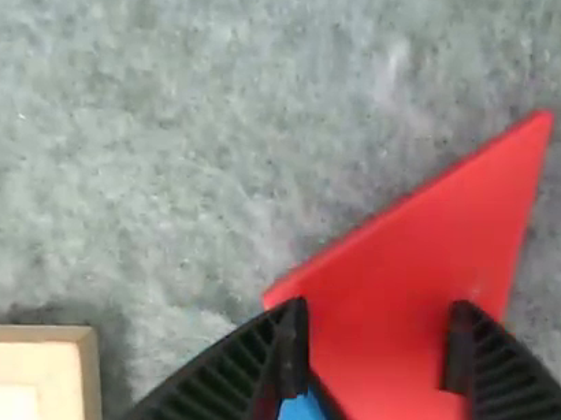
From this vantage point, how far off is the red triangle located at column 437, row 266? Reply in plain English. The camera is 12.2 cm from the red triangle located at column 437, row 266.
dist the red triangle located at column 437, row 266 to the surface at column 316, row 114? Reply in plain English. About 4.0 cm, straight-line.
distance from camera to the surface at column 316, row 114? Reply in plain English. The surface at column 316, row 114 sits about 12.8 cm away.
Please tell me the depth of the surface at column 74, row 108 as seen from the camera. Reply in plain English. I'd say 13.3 cm.
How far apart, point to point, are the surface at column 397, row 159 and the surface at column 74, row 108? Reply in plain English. Roughly 6.7 cm.
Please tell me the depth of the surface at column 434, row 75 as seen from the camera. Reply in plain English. 12.4 cm, roughly.
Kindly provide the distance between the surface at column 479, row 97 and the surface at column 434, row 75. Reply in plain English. Best guess: 1.0 cm.
